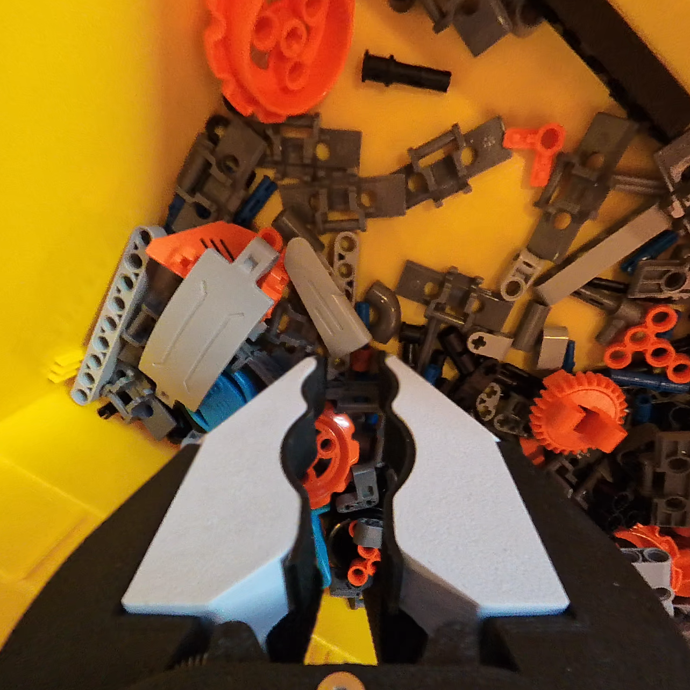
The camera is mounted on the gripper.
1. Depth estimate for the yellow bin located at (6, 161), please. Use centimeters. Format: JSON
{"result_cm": 8.8}
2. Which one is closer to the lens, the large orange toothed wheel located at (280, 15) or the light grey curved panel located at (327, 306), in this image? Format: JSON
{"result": "large orange toothed wheel"}
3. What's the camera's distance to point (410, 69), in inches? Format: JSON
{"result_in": 4.9}
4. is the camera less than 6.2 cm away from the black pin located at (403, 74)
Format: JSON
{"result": false}
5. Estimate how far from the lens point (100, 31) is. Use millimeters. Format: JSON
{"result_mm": 88}
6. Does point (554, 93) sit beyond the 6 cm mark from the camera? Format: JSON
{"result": true}
